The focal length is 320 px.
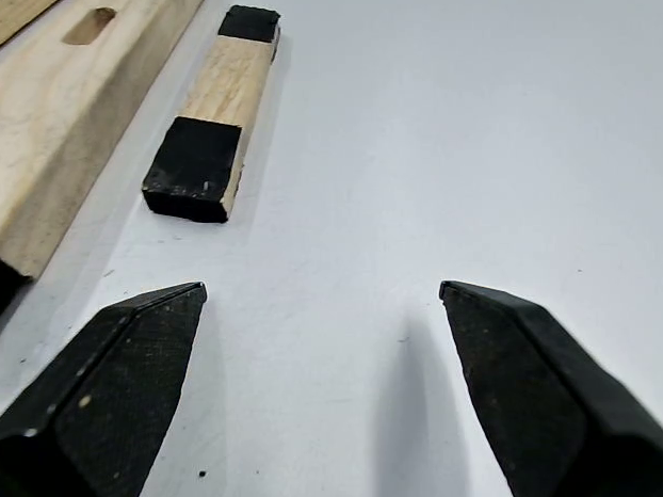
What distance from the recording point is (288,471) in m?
0.090

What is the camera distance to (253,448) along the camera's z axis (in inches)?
3.63

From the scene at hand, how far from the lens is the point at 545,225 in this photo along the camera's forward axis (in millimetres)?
145

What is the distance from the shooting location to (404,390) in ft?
0.345

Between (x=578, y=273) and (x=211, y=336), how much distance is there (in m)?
0.146

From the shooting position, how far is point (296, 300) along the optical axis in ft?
0.385

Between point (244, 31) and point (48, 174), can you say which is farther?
point (244, 31)

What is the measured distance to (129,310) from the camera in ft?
0.222

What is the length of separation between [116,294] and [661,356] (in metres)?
0.201

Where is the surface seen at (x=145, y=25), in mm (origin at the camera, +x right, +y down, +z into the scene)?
(-88, -105, 159)

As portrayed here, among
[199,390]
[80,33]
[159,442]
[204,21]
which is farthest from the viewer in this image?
[204,21]

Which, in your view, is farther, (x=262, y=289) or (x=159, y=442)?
(x=262, y=289)

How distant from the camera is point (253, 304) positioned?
115 mm

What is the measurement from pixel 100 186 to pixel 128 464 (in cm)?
11.3

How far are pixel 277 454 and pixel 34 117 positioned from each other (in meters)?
0.143

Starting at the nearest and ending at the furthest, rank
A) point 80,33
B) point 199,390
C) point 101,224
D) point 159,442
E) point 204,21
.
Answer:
point 159,442 < point 199,390 < point 101,224 < point 80,33 < point 204,21

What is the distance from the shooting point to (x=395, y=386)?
0.106 m

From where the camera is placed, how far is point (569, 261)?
0.450 feet

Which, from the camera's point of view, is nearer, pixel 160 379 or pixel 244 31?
pixel 160 379

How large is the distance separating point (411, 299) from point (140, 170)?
125 millimetres

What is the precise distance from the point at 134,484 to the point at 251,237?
8.5 cm

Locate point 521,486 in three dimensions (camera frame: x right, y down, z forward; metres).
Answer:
(0.038, 0.047, 0.062)

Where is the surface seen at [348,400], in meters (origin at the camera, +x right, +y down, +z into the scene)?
(0.005, 0.049, 0.102)
